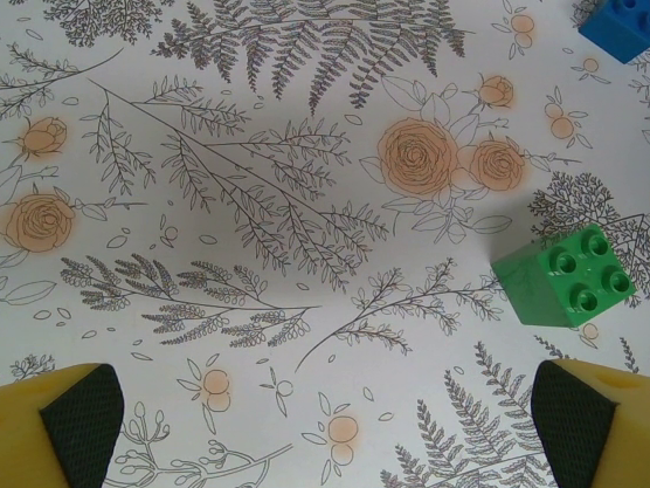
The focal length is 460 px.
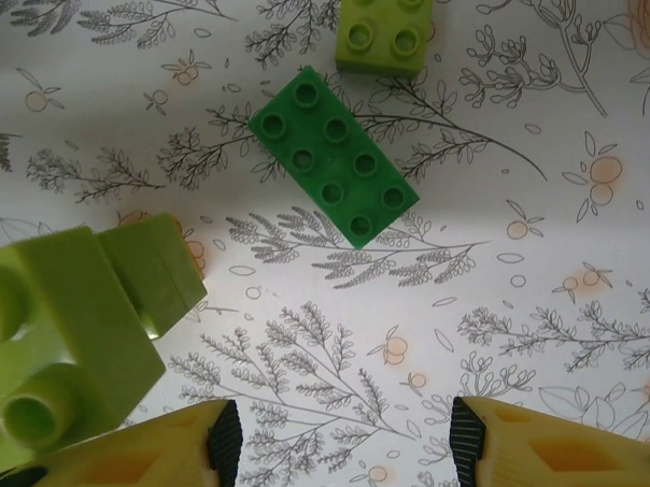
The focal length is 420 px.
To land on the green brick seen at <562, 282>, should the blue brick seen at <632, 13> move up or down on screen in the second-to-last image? Down.
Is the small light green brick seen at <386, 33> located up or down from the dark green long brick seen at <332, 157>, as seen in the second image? Up.
